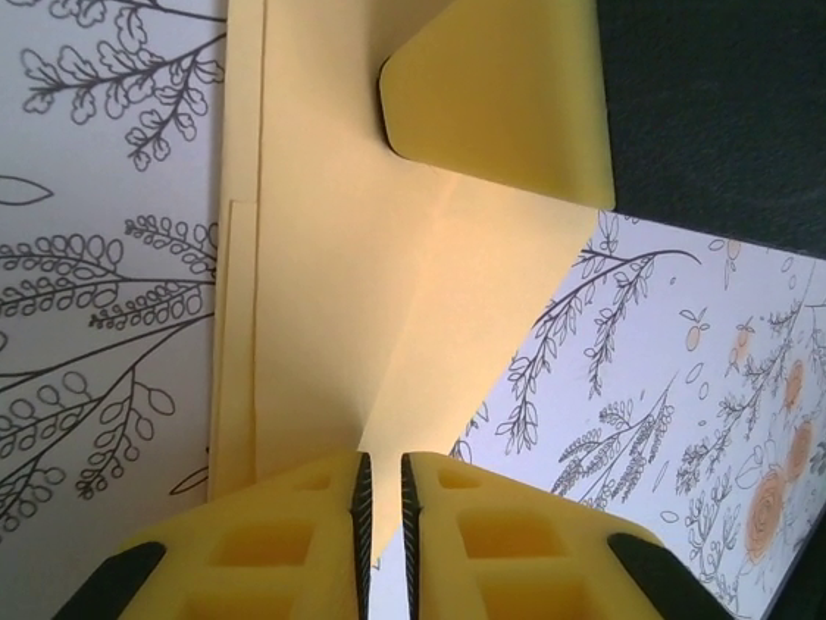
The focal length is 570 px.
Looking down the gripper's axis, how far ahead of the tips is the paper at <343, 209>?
about 1.9 centimetres

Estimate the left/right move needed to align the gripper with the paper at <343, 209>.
0.7 centimetres to the left

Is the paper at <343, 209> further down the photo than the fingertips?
no

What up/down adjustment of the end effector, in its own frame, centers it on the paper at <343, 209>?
4.0 centimetres up

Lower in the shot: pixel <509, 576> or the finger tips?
pixel <509, 576>

